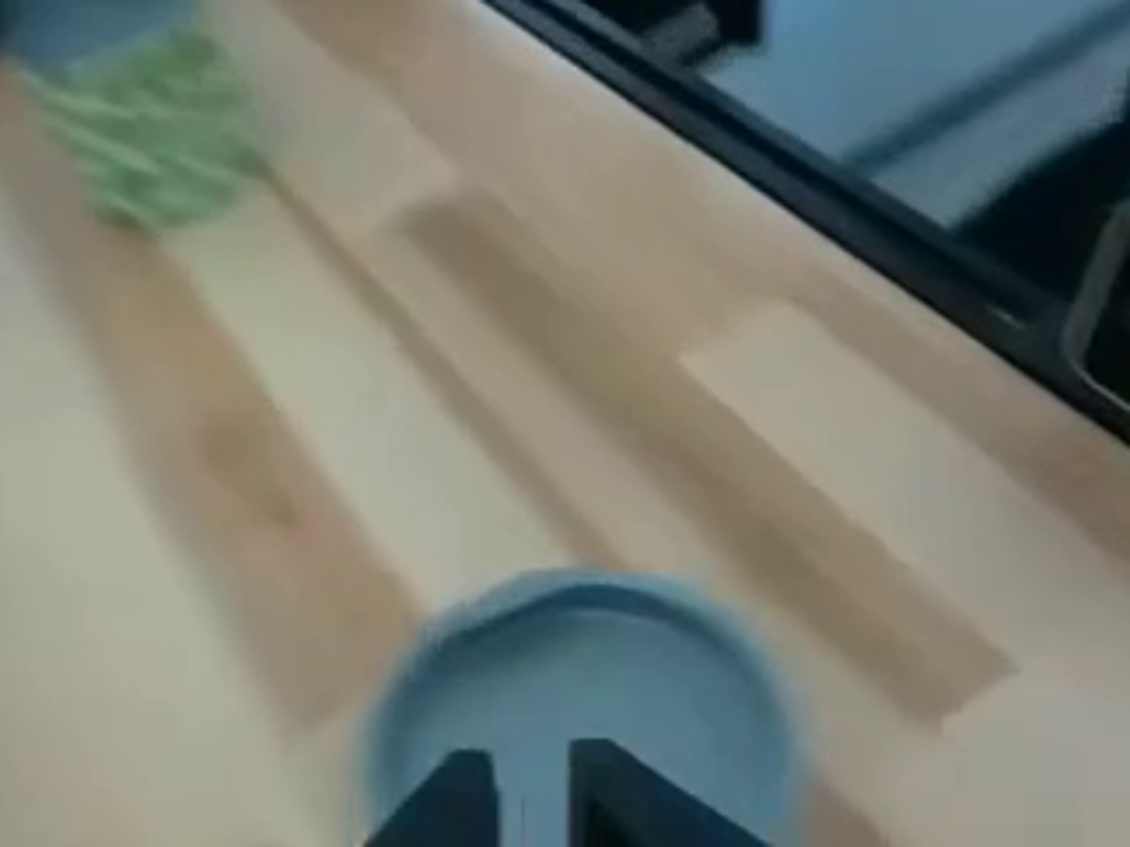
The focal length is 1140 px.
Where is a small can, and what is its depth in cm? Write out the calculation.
Pixel: (141, 92)
Endpoints: (54, 132), (214, 38)
Apparent span = √((214 − 54)² + (132 − 38)²) = 186 px
Real span ≈ 5.6 cm
Depth = focal length × real span / apparent span = 1140 × 5.6 / 186 = 34.3 cm
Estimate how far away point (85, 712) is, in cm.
26.5
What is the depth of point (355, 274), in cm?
32.8
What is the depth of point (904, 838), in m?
0.204
